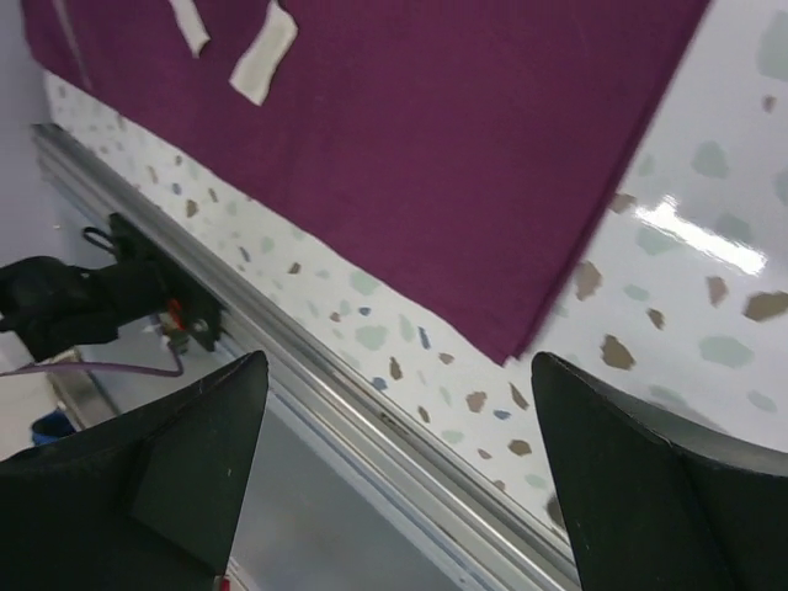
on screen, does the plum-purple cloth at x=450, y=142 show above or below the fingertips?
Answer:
above
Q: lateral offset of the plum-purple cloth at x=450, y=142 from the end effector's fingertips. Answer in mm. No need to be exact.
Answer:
right: 25
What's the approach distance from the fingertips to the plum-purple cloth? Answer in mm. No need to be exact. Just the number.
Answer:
146
